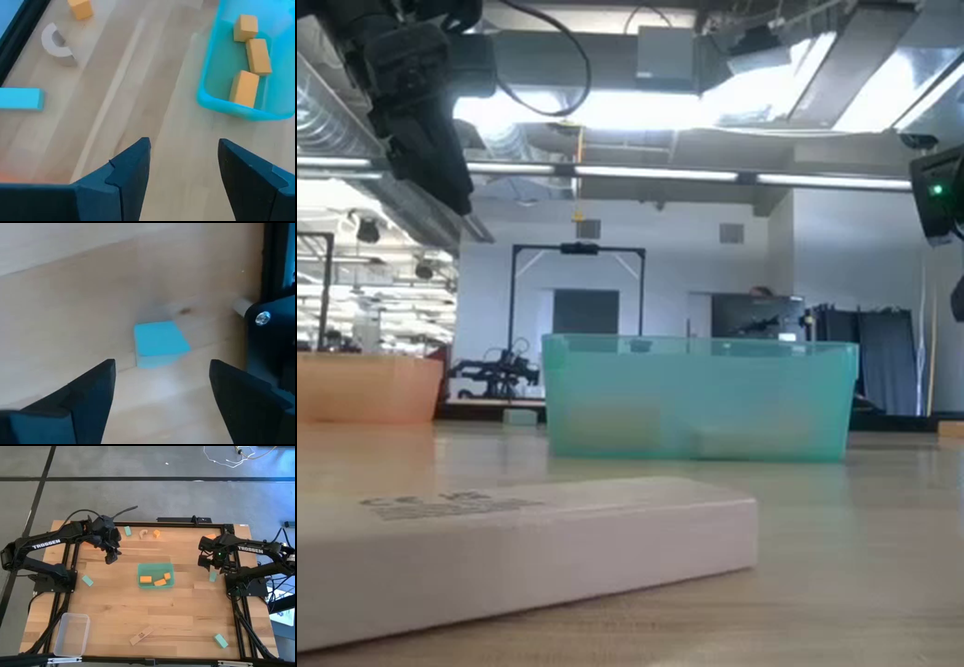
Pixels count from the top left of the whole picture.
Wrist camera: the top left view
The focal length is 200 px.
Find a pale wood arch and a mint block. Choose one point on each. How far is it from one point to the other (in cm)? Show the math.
Pale wood arch: at (57, 43), depth ~ 29.9 cm
Mint block: at (17, 98), depth ~ 27.6 cm
Offset across the image ~ 9.5 cm
Depth offset = 29.9 - 27.6 = 2.3 cm
Distance = sqrt(offset across the image**2 + depth offset**2) = sqrt(9.5**2 + 2.3**2) = 9.8 cm
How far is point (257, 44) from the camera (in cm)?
33.4
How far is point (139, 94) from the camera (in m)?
0.309
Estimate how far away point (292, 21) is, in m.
0.307
